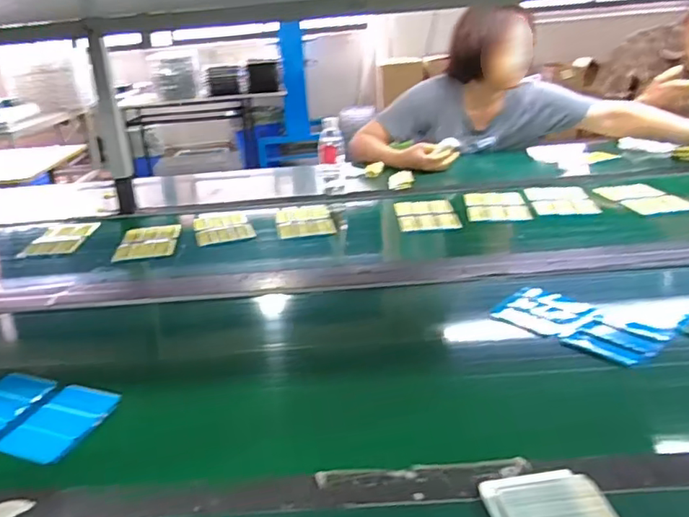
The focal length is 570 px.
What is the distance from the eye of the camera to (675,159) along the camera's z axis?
5.127 feet

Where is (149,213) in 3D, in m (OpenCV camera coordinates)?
(-0.492, -0.115, 1.377)

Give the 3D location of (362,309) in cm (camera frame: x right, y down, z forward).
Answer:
(3.0, 9.7, 110.6)

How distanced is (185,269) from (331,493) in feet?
2.22

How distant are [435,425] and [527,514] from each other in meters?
0.61

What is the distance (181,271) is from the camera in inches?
43.36

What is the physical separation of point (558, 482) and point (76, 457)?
479 mm

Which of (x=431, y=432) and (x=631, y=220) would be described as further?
(x=631, y=220)

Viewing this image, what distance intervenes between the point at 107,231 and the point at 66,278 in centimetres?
32.4

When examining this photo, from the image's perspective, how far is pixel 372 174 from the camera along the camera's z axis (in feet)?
5.26

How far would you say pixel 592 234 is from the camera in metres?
1.28

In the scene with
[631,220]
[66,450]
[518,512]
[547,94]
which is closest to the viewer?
[518,512]

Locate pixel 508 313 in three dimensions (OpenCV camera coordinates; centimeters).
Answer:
(23.3, 7.8, 86.3)

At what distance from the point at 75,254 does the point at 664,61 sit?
1.88m

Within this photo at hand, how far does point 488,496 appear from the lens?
0.53 meters

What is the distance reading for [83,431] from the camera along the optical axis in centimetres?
61.7

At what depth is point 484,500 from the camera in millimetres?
525

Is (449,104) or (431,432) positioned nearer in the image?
(431,432)

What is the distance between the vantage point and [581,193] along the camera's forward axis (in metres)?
1.34

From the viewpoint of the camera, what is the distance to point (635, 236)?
4.123ft

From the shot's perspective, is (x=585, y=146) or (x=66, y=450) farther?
(x=585, y=146)

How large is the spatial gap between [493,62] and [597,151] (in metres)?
0.41

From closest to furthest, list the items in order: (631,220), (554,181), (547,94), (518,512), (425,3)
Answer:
(518,512) → (631,220) → (554,181) → (547,94) → (425,3)
